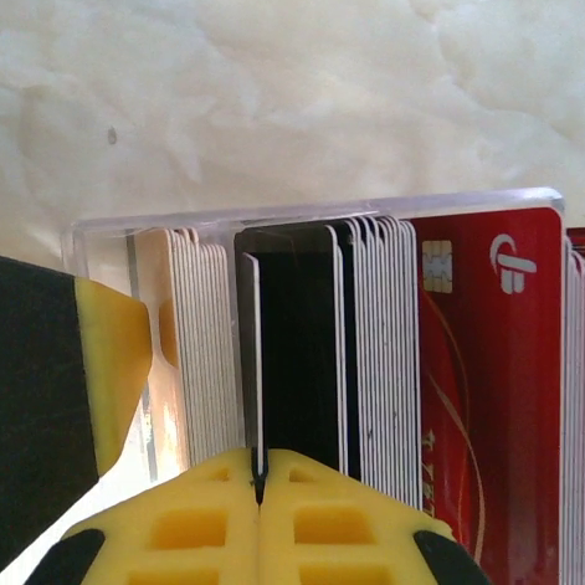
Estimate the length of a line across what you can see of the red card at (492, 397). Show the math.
Physical span ≈ 2.4 cm
Endpoints: (423, 400), (559, 395)
Apparent span = √((559 - 423)² + (400 - 395)²) = 136 px
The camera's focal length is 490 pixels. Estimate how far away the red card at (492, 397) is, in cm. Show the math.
Depth = focal length × physical span / apparent span = 490 × 2.4 / 136 = 8.6 cm
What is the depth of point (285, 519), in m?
0.07
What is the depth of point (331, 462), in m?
0.09
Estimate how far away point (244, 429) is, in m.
0.10
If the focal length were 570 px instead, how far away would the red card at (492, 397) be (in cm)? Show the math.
Depth = focal length × physical span / apparent span = 570 × 2.4 / 136 = 10.1 cm
